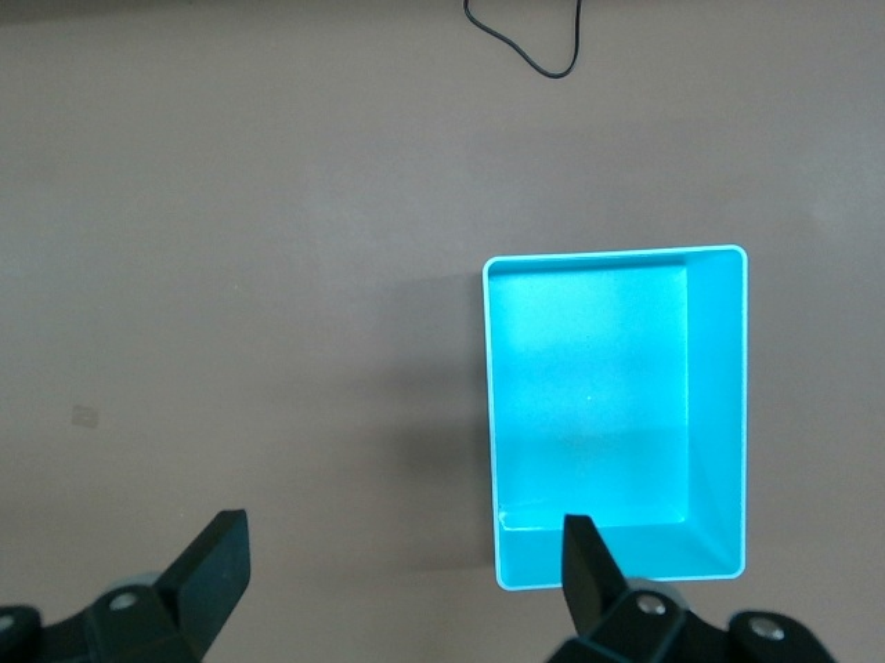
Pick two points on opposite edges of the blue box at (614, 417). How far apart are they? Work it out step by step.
Actual size ≈ 25.3 cm
Opposite edges: (490, 423), (746, 412)
Size in the image = √((746 − 490)² + (423 − 412)²) = 256 px
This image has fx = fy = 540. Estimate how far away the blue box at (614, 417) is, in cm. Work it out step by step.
Distance from the camera = focal length × actual size ÷ size in the image = 540 × 25.3 ÷ 256 = 53.4 cm
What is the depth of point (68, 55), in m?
0.564
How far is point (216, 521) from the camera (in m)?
0.141
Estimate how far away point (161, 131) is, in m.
0.571
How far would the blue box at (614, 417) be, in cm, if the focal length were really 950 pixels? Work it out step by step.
Distance from the camera = focal length × actual size ÷ size in the image = 950 × 25.3 ÷ 256 = 93.9 cm
